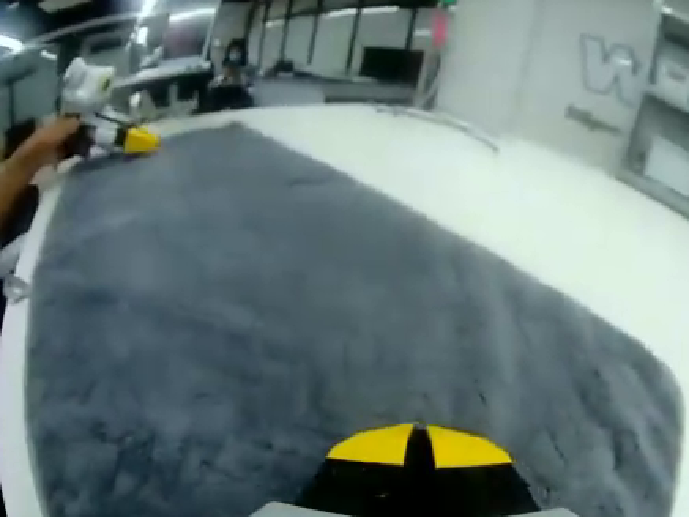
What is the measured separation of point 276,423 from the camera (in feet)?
0.381

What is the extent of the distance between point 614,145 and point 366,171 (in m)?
2.465

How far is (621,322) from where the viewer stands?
0.596ft

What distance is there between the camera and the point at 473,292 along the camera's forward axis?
7.73 inches

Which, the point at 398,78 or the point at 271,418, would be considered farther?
the point at 398,78

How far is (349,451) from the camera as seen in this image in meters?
0.085

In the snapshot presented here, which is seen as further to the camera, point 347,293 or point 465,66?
point 465,66

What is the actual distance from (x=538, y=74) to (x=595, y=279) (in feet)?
8.757

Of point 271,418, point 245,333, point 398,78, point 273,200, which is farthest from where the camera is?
point 398,78

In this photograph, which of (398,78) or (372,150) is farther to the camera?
(398,78)

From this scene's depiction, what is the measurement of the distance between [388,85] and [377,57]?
42.98 inches

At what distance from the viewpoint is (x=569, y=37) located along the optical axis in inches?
67.98

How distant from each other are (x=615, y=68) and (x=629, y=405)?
2.734m

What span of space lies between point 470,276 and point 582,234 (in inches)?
8.56

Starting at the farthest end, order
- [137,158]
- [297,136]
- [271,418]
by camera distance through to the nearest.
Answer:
1. [297,136]
2. [137,158]
3. [271,418]

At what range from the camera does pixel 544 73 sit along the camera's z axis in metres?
2.002

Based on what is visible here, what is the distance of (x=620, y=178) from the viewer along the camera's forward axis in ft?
4.916

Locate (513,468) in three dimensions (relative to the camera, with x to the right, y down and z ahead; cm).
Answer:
(4.2, 5.6, 6.7)

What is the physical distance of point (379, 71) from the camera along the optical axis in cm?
318.1

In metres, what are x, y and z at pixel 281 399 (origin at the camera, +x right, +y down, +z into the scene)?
(-0.027, 0.056, 0.126)

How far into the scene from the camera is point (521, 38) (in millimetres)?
1953

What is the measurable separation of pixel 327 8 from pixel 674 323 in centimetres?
551.0

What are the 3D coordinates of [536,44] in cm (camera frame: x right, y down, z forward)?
(142.4, -175.7, 194.7)
